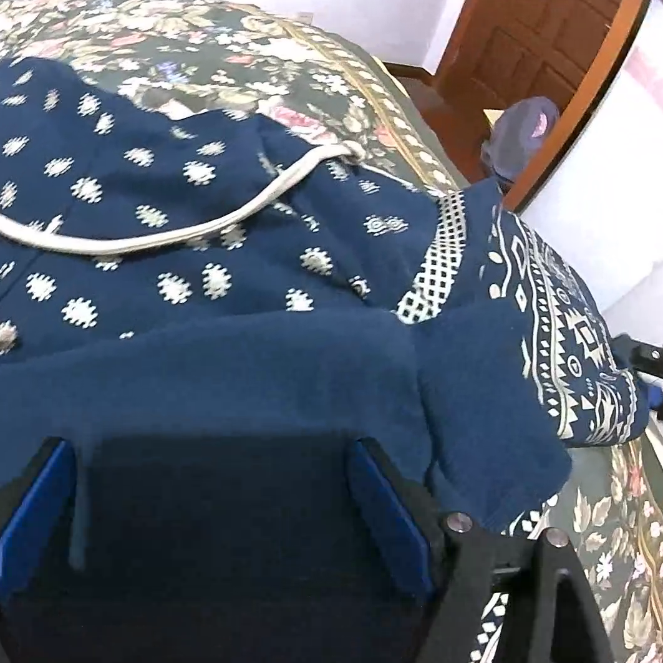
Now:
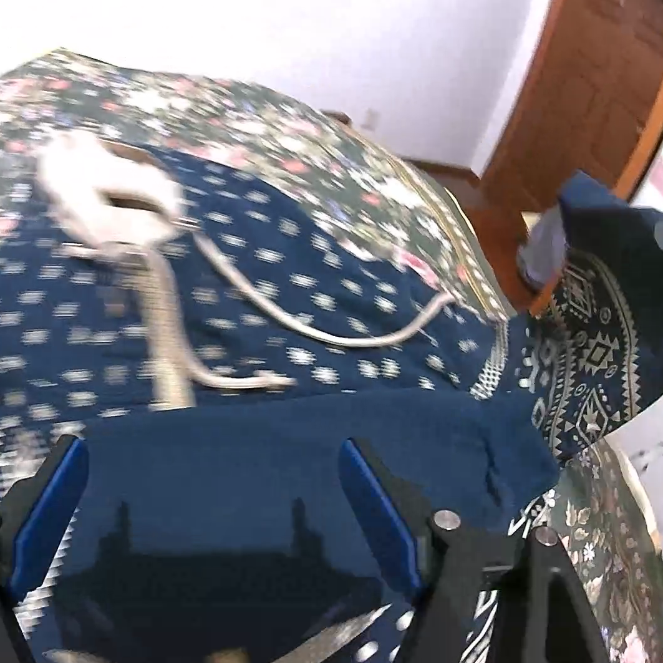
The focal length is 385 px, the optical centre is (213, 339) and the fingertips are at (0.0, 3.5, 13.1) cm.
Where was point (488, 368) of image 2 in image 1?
[433, 262]
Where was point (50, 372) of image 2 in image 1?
out of view
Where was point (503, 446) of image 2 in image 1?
[468, 415]
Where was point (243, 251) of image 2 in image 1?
out of view
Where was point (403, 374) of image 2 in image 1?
[242, 288]
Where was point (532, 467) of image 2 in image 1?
[527, 460]
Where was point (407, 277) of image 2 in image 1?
[255, 127]
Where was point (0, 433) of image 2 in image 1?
out of view
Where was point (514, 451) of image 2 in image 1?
[490, 425]
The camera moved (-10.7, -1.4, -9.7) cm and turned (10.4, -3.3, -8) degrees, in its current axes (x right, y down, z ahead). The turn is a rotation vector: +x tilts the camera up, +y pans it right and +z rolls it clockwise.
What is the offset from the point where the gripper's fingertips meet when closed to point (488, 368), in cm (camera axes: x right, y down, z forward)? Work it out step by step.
Same point in image 1: (433, 262)
Lens distortion: too large to triangulate
Depth ≈ 22.7 cm
Right of the camera ≈ 20.1 cm
Down from the camera ≈ 2.1 cm
Offset = (right, down, depth) - fingertips = (20.1, 2.1, 22.7) - (0.0, 3.5, 13.1) = (20.1, -1.4, 9.6) cm
Is that point where the fingertips would close? no
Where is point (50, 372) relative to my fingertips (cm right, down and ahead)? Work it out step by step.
Same point in image 1: out of view, so can't triangulate
Depth ≈ 22.5 cm
Right of the camera ≈ -10.2 cm
Down from the camera ≈ 2.1 cm
Offset = (right, down, depth) - fingertips = (-10.2, 2.1, 22.5) - (0.0, 3.5, 13.1) = (-10.2, -1.4, 9.4) cm
Is that point where the fingertips would close? no
